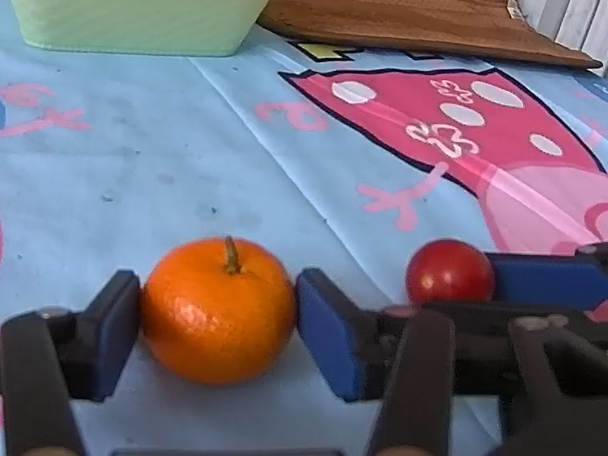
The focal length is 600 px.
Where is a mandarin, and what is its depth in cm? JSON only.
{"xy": [218, 311], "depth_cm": 13.6}
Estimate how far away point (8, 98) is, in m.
0.262
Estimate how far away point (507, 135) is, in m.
0.329
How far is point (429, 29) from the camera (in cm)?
47.5
